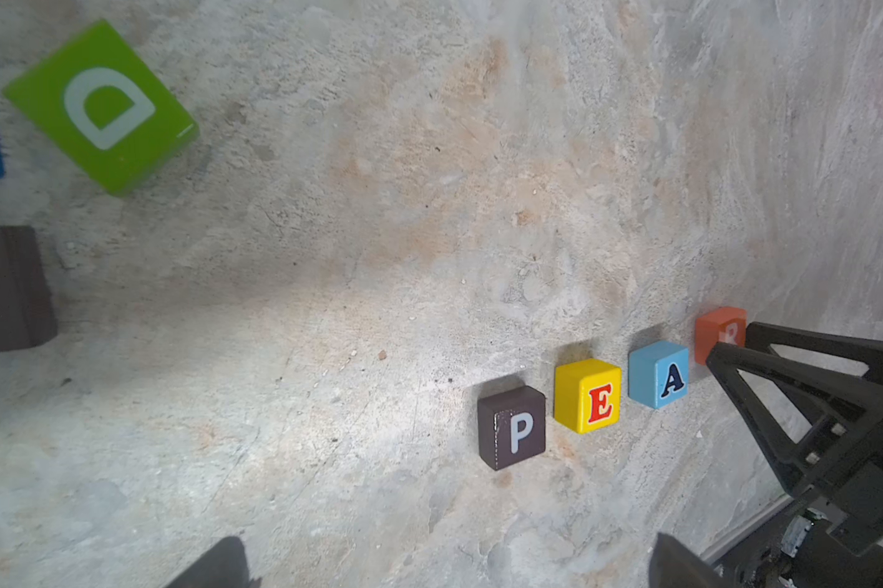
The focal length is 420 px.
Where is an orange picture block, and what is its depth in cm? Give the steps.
Position in the image: (724, 325)
Endpoints: (695, 335), (745, 335)
Size in the image = 745 − 695 = 50 px
Real size ≈ 3.2 cm
Distance from the camera = focal length × real size ÷ size in the image = 420 × 3.2 ÷ 50 = 26.9 cm
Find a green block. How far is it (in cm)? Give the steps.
Position in the image: (92, 94)
Endpoints: (60, 147), (148, 69)
Size in the image = √((148 − 60)² + (147 − 69)²) = 118 px
Real size ≈ 2.8 cm
Distance from the camera = focal length × real size ÷ size in the image = 420 × 2.8 ÷ 118 = 10.0 cm
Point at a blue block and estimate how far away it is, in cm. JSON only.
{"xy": [658, 364], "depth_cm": 23.1}
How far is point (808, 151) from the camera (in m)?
0.30
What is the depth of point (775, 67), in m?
0.26
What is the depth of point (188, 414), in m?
0.14
